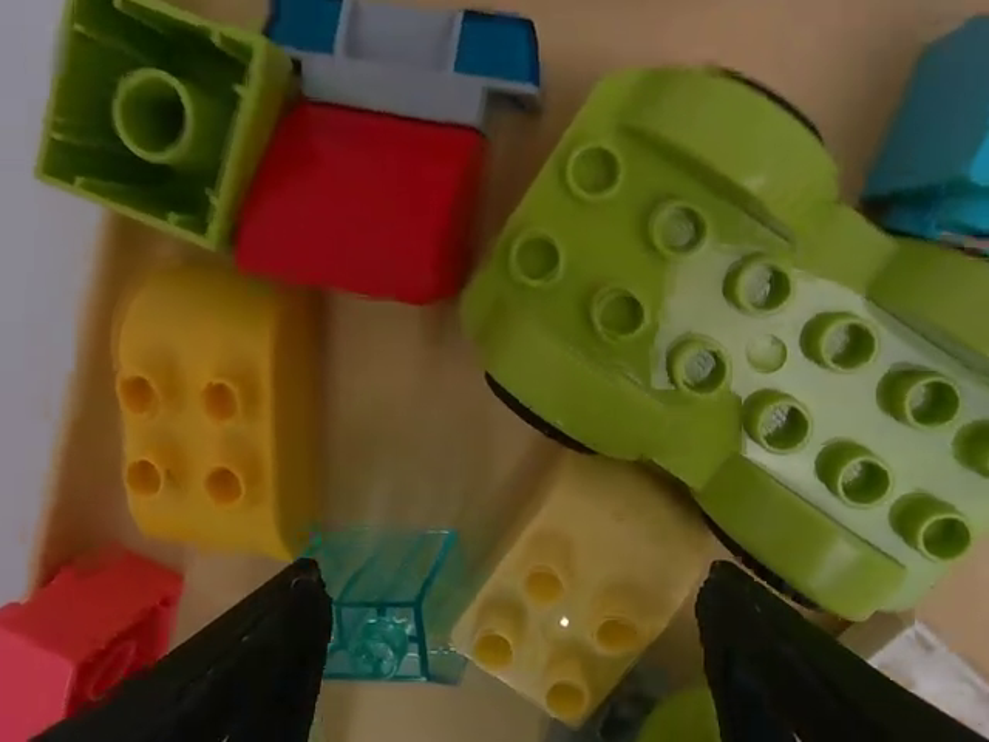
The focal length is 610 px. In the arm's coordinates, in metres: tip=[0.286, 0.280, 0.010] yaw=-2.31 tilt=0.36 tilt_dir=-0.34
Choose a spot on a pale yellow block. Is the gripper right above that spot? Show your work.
Pale yellow block: at (557, 594)
Spot straight below the gripper: (525, 548)
Error right in the picture ≈ 0.006 m
Error up in the picture ≈ -0.008 m
Picture right, in the arm's axes = (cos(yaw), sin(yaw)) = (cos(-2.31), sin(-2.31)) = (-0.674, -0.739)
Picture up, in the arm's axes = (-sin(yaw), cos(yaw)) = (0.739, -0.674)
Move = error right × picture right + error up × picture up = 0.006 × (-0.674, -0.739) + (-0.008) × (0.739, -0.674) = (-0.010, 0.001) m
New position = tip + move = (0.286, 0.280) + (-0.010, 0.001) = (0.276, 0.281) m
Length of the move = √((-0.010)² + 0.001²) = 0.010 m
Lined up (within 0.02 m)? 0.010 < 0.02, so yes
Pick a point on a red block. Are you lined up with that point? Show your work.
Red block: at (362, 201)
Spot straight below the gripper: (525, 548)
Error right in the picture ≈ -0.023 m
Error up in the picture ≈ 0.061 m
Picture right, in the arm's axes = (cos(yaw), sin(yaw)) = (cos(-2.31), sin(-2.31)) = (-0.674, -0.739)
Picture up, in the arm's axes = (-sin(yaw), cos(yaw)) = (0.739, -0.674)
Move = error right × picture right + error up × picture up = -0.023 × (-0.674, -0.739) + 0.061 × (0.739, -0.674) = (0.061, -0.024) m
New position = tip + move = (0.286, 0.280) + (0.061, -0.024) = (0.347, 0.256) m
Length of the move = √(0.061² + (-0.024)²) = 0.066 m
Lined up (within 0.02 m)? 0.066 ≥ 0.02, so no
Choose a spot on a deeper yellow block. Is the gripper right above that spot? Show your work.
Deeper yellow block: at (210, 410)
Spot straight below the gripper: (525, 548)
Error right in the picture ≈ -0.059 m
Error up in the picture ≈ 0.026 m
Picture right, in the arm's axes = (cos(yaw), sin(yaw)) = (cos(-2.31), sin(-2.31)) = (-0.674, -0.739)
Picture up, in the arm's axes = (-sin(yaw), cos(yaw)) = (0.739, -0.674)
Move = error right × picture right + error up × picture up = -0.059 × (-0.674, -0.739) + 0.026 × (0.739, -0.674) = (0.059, 0.026) m
New position = tip + move = (0.286, 0.280) + (0.059, 0.026) = (0.345, 0.306) m
Length of the move = √(0.059² + 0.026²) = 0.064 m
Lined up (within 0.02 m)? 0.064 ≥ 0.02, so no
